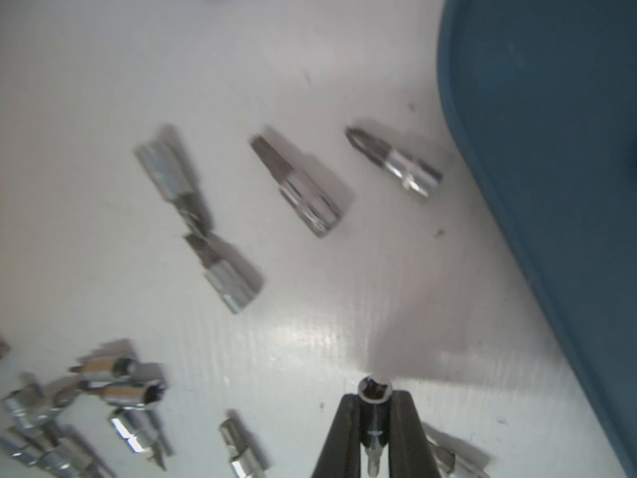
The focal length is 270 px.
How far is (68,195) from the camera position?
118 millimetres

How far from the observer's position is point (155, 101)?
0.10 meters

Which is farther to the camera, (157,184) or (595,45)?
(157,184)

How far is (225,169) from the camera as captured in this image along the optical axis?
3.98 inches

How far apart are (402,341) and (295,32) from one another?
0.346 feet

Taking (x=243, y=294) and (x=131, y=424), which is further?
(x=131, y=424)

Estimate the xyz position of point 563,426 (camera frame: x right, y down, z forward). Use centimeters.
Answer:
(9.4, 6.7, 9.0)

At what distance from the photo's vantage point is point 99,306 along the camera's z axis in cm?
12.7

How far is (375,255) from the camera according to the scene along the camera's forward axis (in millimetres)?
95

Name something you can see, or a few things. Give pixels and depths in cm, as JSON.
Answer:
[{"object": "dark-blue board", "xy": [598, 166], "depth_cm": 7.2}]

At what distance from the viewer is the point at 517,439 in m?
0.10

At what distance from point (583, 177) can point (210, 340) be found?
14.6 cm

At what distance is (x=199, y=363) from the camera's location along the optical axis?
12.2 centimetres

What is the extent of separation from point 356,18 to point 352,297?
0.279 feet

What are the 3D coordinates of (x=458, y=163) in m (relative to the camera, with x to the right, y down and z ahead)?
(0.045, -0.023, 0.082)

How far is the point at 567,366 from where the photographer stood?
8.6 centimetres

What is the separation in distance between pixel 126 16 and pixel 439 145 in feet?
0.36

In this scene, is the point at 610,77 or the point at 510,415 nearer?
the point at 610,77
